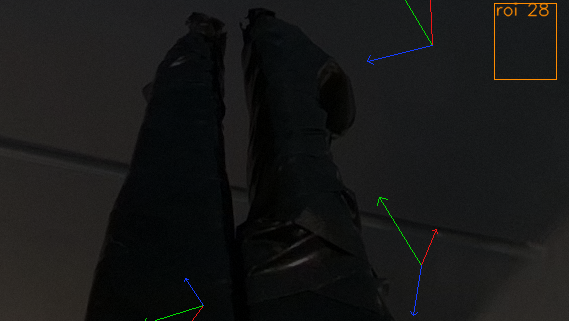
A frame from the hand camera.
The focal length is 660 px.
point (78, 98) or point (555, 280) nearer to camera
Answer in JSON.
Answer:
{"answer": "point (78, 98)"}
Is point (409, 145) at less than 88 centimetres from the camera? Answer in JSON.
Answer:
{"answer": true}
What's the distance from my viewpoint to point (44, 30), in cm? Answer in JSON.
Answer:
{"answer_cm": 34.9}
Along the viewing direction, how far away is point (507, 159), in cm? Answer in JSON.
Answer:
{"answer_cm": 40.6}
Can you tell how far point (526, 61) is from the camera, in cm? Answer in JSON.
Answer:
{"answer_cm": 34.7}
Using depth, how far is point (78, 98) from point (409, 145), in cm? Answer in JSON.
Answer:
{"answer_cm": 19.8}
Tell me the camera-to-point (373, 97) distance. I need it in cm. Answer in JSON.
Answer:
{"answer_cm": 37.4}
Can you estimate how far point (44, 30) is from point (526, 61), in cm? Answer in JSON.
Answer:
{"answer_cm": 25.0}
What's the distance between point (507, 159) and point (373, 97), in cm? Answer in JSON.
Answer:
{"answer_cm": 8.9}
